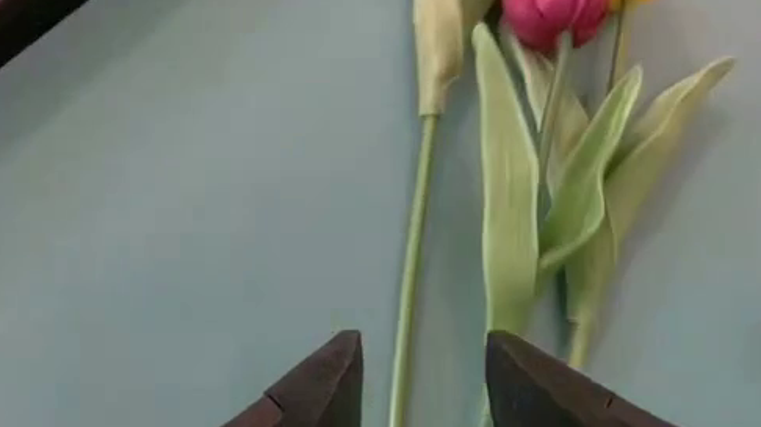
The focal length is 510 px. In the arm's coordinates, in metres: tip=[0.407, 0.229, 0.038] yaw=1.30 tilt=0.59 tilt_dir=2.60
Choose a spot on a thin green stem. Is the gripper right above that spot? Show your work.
Thin green stem: at (407, 279)
Where the gripper would land: (393, 363)
Gap right in the picture ≈ 0.004 m
Gap up in the picture ≈ 0.025 m
Picture right, in the arm's axes = (cos(yaw), sin(yaw)) = (cos(1.30), sin(1.30)) = (0.267, 0.964)
Picture up, in the arm's axes = (-sin(yaw), cos(yaw)) = (-0.964, 0.267)
Move = gap right · picture right + gap up · picture up = 0.004 · (0.267, 0.964) + 0.025 · (-0.964, 0.267) = (-0.023, 0.011) m
Goal = tip + move = (0.407, 0.229) + (-0.023, 0.011) = (0.384, 0.240) m
Distance to move = √((-0.023)² + 0.011²) = 0.025 m
Lined up (within 0.02 m)? 0.025 ≥ 0.02, so no
